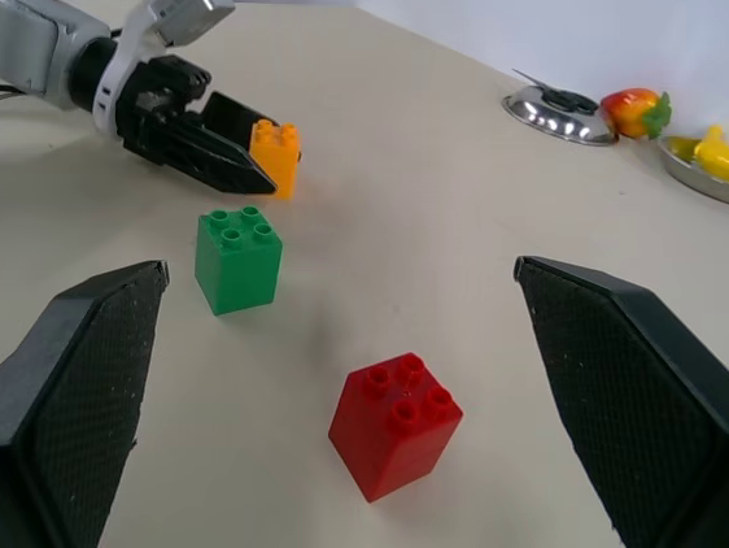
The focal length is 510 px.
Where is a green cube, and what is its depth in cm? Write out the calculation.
Position in the image: (239, 260)
Opposite edges: (239, 209), (239, 309)
Span in pixels = 309 − 209 = 100 px
Physical span ≈ 4.9 cm
Depth = focal length × physical span ÷ span in pixels = 510 × 4.9 ÷ 100 = 25.0 cm
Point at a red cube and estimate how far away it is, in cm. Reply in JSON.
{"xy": [396, 423], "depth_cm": 17.2}
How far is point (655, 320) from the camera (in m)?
0.07
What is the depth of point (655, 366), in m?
0.06
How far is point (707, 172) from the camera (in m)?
0.53
